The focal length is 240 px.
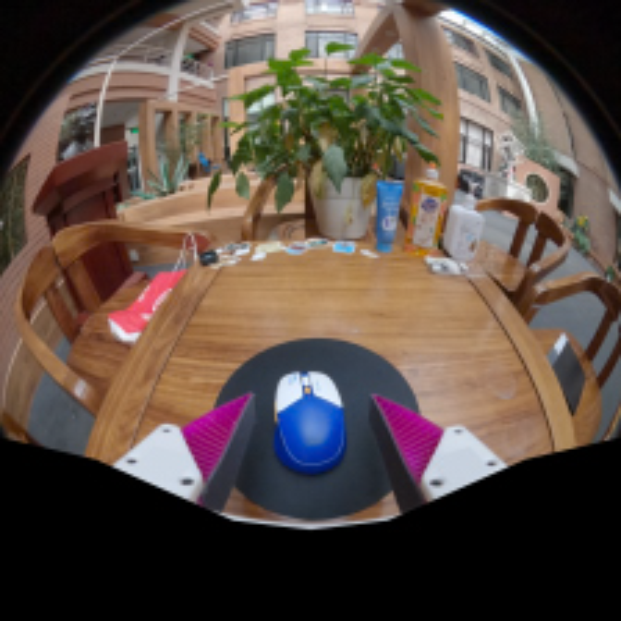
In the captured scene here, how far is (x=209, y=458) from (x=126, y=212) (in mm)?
2718

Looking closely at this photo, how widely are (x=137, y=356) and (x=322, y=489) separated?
0.967 ft

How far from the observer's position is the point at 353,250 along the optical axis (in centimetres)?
51.9

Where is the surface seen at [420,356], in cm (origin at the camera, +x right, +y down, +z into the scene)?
(14.0, 5.9, 28.5)

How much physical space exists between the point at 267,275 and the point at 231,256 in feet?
0.418

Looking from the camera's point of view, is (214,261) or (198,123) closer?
(214,261)

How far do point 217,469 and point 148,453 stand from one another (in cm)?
3.2

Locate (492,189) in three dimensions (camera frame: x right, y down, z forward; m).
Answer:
(4.331, -2.864, 3.963)

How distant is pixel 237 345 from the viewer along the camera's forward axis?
303mm

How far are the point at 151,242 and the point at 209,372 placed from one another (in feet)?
2.252

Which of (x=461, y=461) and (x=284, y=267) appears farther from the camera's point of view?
(x=284, y=267)

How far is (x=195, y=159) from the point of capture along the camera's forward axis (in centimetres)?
476.5

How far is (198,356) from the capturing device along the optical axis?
0.285m

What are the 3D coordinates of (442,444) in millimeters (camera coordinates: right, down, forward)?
(59, 60, 84)

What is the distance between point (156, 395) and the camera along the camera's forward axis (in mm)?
233

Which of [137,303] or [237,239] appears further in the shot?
[237,239]

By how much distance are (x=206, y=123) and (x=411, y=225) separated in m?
6.896

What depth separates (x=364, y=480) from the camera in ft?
0.552

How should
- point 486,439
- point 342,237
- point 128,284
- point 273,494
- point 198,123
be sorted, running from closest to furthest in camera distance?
point 273,494
point 486,439
point 342,237
point 128,284
point 198,123

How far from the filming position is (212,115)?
15.273 feet

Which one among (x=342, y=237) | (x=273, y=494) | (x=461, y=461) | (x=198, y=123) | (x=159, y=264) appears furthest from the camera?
(x=198, y=123)

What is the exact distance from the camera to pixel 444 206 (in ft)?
1.416

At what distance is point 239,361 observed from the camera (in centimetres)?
28.2
